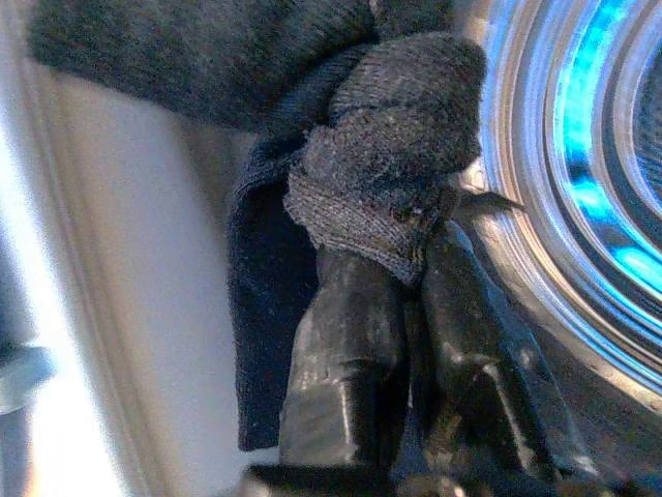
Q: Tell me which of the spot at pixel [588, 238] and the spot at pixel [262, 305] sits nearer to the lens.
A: the spot at pixel [262, 305]
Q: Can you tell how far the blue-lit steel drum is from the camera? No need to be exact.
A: around 489 mm
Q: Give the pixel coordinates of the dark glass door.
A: not visible
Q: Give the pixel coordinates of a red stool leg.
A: not found
